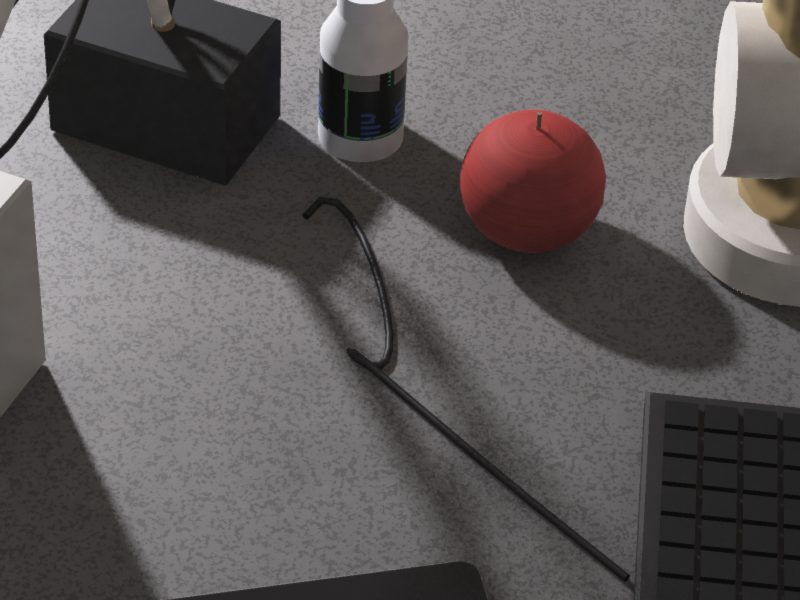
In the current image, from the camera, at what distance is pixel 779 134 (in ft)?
4.01

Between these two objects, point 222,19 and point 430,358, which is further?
point 222,19

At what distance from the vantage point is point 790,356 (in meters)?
1.26

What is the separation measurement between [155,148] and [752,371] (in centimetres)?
34.3

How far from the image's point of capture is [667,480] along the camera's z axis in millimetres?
1168

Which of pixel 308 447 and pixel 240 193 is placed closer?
pixel 308 447

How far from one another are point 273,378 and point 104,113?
201 millimetres

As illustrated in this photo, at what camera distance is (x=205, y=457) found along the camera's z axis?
46.89 inches

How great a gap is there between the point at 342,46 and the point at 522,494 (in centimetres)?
27.8

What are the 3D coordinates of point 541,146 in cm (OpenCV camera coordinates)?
(7.2, -7.8, 126.6)

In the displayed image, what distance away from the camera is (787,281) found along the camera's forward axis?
4.167 ft

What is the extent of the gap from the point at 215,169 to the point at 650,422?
0.29 meters

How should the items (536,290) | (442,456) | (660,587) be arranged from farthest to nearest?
1. (536,290)
2. (442,456)
3. (660,587)

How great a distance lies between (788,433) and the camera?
119.4 cm

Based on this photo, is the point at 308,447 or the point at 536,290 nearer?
the point at 308,447

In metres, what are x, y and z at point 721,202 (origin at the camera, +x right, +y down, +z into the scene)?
(0.167, -0.051, 1.291)

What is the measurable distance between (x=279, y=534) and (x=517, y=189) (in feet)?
0.75

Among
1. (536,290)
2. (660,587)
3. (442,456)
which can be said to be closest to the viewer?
(660,587)

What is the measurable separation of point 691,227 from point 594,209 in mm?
58

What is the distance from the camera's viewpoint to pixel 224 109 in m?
1.30

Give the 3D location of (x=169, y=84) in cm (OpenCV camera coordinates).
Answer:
(-12.1, -11.3, 130.6)

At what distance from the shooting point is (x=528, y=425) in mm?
1215

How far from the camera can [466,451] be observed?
119.7cm
